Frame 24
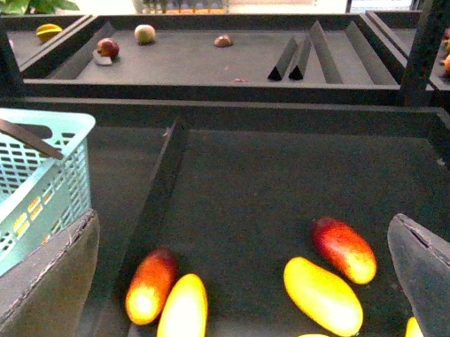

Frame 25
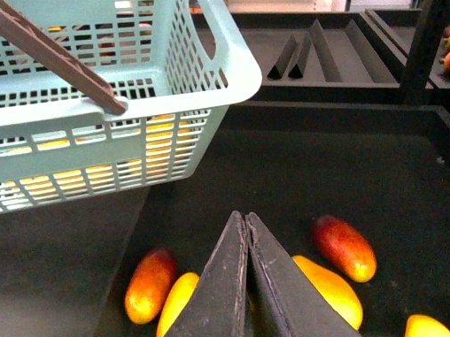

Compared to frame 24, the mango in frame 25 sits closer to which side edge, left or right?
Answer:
left
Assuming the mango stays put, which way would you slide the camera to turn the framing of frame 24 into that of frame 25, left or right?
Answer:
right
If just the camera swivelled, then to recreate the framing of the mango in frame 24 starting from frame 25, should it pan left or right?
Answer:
left
